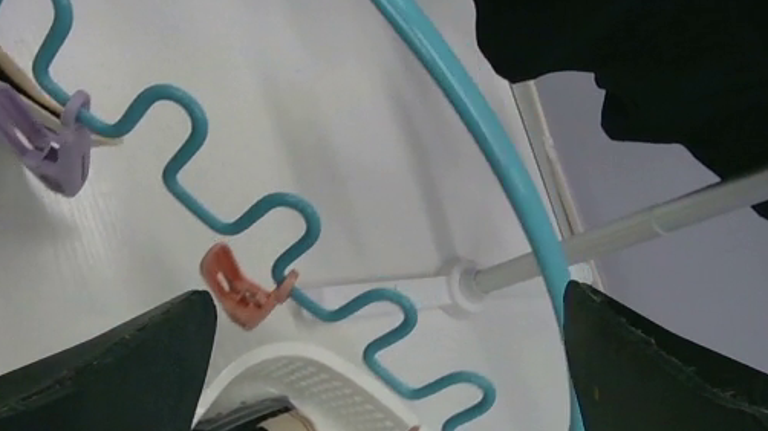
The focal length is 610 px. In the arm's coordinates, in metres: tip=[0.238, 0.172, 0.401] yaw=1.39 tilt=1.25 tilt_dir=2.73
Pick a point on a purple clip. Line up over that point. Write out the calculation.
Purple clip: at (54, 155)
Spot straight below the gripper: (117, 377)
Gap right in the image ≈ -0.074 m
Gap up in the image ≈ 0.059 m
Image right, in the arm's axes = (cos(yaw), sin(yaw)) = (cos(1.39), sin(1.39)) = (0.180, 0.984)
Image up, in the arm's axes = (-sin(yaw), cos(yaw)) = (-0.984, 0.180)
Move = gap right * image right + gap up * image up = -0.074 * (0.180, 0.984) + 0.059 * (-0.984, 0.180) = (-0.071, -0.062) m
Goal = tip + move = (0.238, 0.172) + (-0.071, -0.062) = (0.167, 0.110) m
Length of the move = sqrt((-0.071)^2 + (-0.062)^2) = 0.094 m
Lined up before moving (within 0.02 m)? 0.094 >= 0.02, so no
